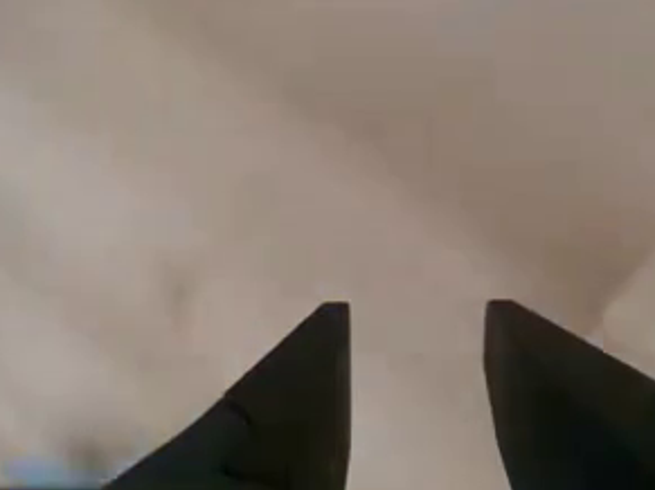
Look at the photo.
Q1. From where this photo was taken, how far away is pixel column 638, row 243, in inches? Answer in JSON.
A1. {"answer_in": 8.2}

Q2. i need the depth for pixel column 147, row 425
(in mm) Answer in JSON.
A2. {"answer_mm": 318}

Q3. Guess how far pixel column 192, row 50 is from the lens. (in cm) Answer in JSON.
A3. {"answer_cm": 23.7}

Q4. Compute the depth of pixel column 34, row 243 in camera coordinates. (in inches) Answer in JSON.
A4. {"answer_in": 11.8}

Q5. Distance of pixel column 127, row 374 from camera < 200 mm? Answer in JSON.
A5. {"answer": false}

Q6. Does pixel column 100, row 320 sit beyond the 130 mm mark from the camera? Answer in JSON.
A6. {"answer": true}

